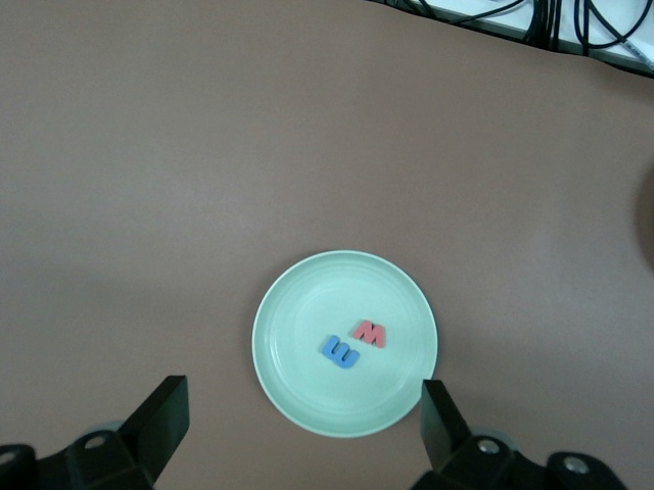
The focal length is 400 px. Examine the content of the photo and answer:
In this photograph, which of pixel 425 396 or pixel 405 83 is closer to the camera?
pixel 425 396

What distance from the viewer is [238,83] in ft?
1.552

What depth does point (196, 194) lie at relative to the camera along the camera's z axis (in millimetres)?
465

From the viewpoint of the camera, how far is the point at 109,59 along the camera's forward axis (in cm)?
47.8

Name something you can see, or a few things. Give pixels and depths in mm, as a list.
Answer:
- green plate [296, 408]: 432 mm

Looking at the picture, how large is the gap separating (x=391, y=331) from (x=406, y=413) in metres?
0.088

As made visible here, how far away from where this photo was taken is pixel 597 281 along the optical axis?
452 mm

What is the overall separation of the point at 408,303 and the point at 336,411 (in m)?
0.144

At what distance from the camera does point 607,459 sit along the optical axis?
0.441m

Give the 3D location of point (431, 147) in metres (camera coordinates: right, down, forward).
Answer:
(0.119, -0.120, 0.464)

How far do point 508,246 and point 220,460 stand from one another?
16.18 inches

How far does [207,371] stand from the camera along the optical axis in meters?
0.453

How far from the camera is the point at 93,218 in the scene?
466 millimetres

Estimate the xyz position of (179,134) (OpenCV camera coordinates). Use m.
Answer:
(-0.180, -0.137, 0.470)

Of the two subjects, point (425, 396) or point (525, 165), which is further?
point (525, 165)

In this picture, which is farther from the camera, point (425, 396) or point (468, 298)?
point (468, 298)

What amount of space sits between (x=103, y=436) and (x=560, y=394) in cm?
48.0

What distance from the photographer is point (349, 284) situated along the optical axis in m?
0.449
